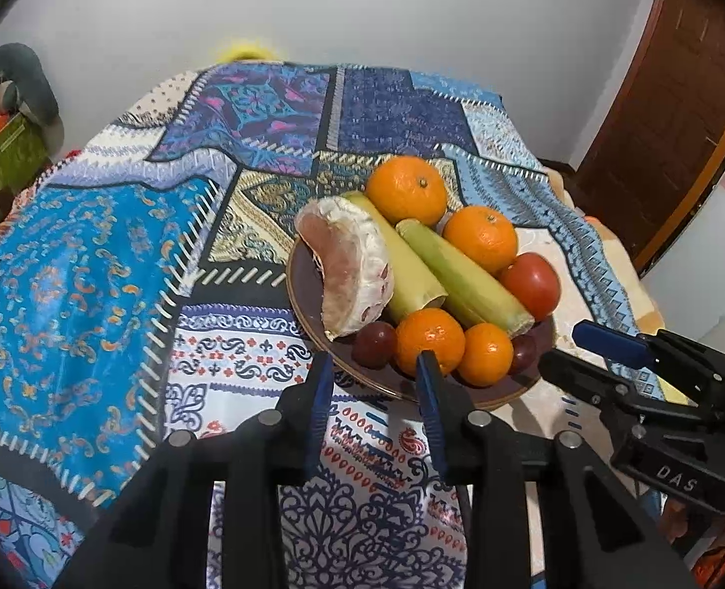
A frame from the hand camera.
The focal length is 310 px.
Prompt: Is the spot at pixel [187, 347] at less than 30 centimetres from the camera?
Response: Yes.

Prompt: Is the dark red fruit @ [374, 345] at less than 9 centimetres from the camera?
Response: No.

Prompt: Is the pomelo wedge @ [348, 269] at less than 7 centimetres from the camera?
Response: No.

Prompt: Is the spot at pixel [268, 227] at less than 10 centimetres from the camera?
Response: No.

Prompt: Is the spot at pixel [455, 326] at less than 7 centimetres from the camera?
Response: No.

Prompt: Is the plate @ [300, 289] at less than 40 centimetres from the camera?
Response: Yes.

